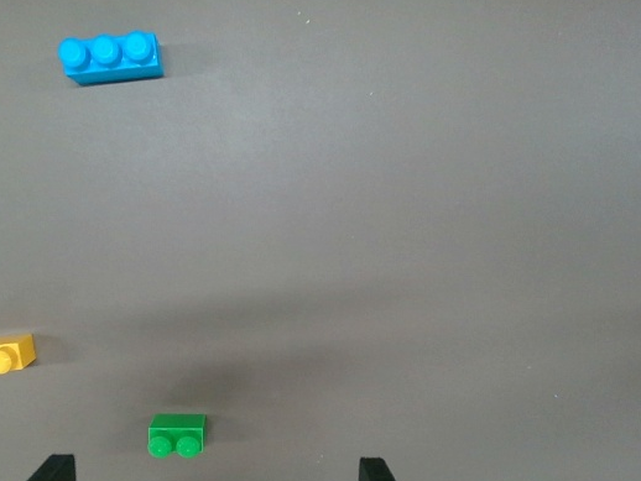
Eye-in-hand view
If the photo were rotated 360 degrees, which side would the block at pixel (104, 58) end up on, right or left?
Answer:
left
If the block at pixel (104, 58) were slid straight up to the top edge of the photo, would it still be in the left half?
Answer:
yes
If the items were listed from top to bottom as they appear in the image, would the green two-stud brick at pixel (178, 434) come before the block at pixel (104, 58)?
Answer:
no
